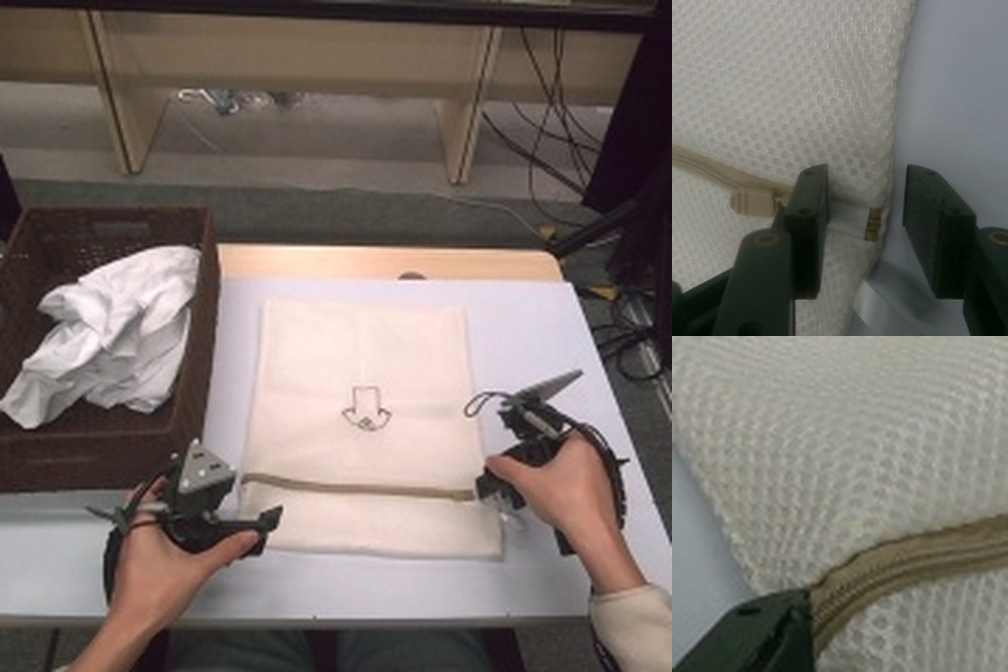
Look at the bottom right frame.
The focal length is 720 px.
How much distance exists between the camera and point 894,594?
0.139 metres

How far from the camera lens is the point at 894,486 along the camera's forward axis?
15.5cm

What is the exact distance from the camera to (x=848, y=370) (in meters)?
0.191

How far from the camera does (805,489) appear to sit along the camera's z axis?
0.516 feet

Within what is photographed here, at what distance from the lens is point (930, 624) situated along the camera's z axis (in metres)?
0.137

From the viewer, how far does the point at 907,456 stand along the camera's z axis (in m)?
0.159

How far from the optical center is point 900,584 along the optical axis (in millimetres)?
140

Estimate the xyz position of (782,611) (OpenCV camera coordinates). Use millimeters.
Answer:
(-7, 14, 92)

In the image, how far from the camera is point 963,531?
15.4 centimetres

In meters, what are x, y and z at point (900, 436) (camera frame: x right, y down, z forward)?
(0.014, -0.015, 0.162)

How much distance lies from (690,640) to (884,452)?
0.187 feet

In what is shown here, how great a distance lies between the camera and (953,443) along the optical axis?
162 millimetres

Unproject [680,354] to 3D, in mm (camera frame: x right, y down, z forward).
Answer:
(-39, -37, 199)
